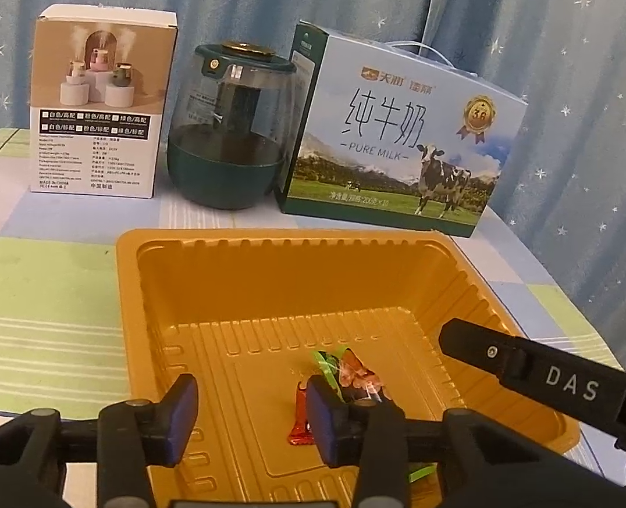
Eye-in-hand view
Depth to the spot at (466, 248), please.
~54.3 centimeters
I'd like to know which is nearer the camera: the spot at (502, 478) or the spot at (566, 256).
the spot at (502, 478)
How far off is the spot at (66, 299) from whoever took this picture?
~28.0 centimeters
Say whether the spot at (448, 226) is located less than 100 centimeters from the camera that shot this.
yes
